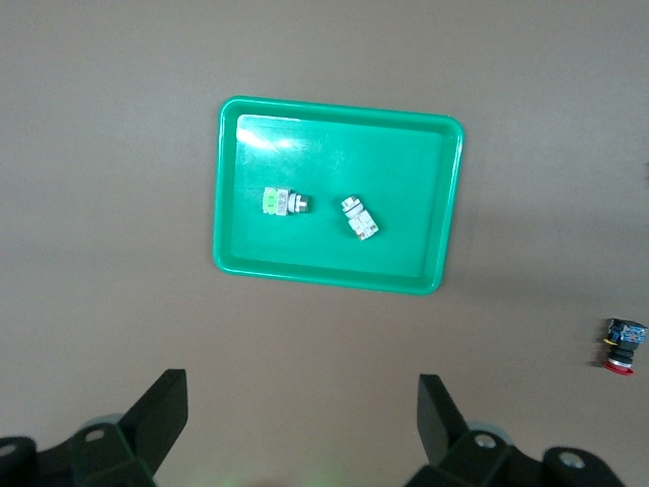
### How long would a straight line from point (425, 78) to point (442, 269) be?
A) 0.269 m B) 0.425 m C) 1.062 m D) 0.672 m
A)

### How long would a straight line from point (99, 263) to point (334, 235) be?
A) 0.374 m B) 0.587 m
A)

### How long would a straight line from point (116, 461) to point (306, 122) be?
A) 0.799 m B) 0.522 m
B)

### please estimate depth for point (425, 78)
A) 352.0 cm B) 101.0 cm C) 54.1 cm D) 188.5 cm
C)

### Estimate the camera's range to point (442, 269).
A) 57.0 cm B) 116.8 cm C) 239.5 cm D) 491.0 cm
A)

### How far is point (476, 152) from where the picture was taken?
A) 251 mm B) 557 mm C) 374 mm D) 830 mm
B)

